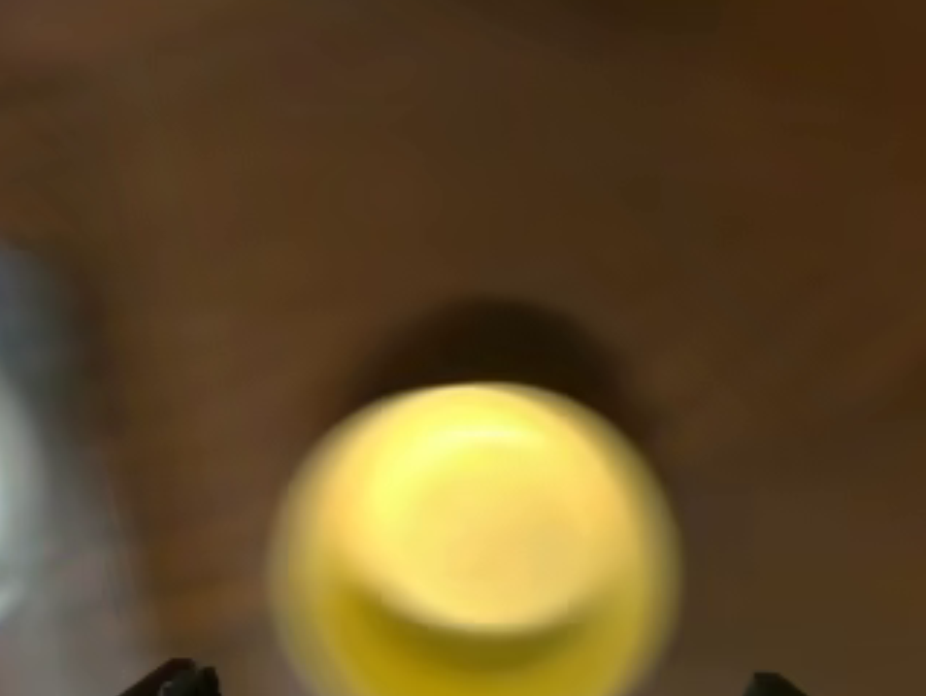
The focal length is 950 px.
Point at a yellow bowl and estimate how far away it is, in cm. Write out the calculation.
Location: (470, 563)
Edges: (272, 570), (674, 570)
Size in the image = 674 - 272 = 402 px
Physical size ≈ 15.1 cm
Depth = focal length · physical size / size in the image = 950 · 15.1 / 402 = 35.7 cm
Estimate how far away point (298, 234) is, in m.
0.364
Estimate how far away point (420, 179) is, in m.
0.360
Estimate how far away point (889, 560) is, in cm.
33.9
